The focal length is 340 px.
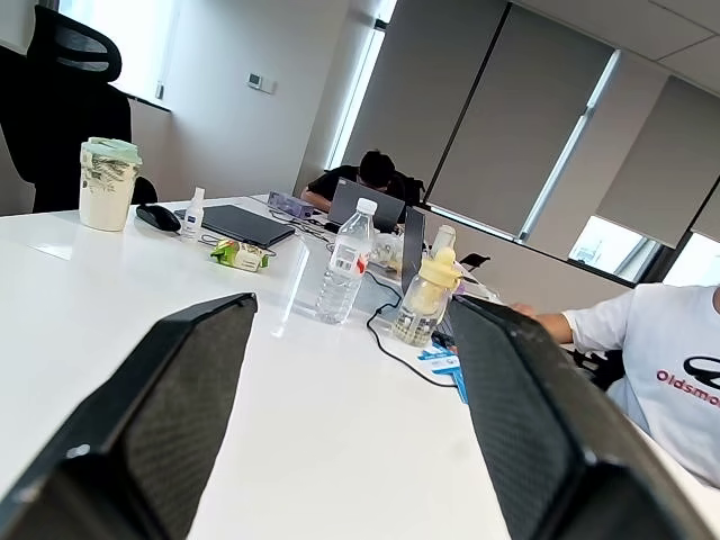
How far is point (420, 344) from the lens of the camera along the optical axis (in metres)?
0.690

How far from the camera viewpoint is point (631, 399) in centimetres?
88.1

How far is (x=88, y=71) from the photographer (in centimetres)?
116.9

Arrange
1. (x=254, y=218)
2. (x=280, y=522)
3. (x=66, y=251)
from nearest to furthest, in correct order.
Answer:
(x=280, y=522), (x=66, y=251), (x=254, y=218)

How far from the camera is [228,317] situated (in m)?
0.084

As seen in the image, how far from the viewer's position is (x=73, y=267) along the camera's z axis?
496mm

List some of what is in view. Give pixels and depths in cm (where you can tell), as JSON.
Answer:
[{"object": "small green packet", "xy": [237, 255], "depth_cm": 71.4}, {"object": "lidded cup", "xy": [107, 185], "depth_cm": 61.3}, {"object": "closed laptop", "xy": [242, 226]}, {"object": "yellow-topped bottle", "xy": [429, 295], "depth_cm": 66.7}, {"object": "water bottle", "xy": [343, 260]}]

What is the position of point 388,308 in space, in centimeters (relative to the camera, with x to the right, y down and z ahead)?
(6.4, 4.8, 84.9)

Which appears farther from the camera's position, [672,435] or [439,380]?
[672,435]

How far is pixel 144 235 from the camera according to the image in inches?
27.84

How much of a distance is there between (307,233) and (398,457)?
1.078m

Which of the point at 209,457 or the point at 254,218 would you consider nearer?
the point at 209,457

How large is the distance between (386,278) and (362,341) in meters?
0.513

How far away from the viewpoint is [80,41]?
111.7 centimetres

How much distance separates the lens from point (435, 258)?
0.658m

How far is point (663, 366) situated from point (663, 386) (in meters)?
0.048

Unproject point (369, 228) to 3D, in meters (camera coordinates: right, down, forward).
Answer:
(0.011, -0.106, 0.596)

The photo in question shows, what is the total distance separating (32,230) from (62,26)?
991mm
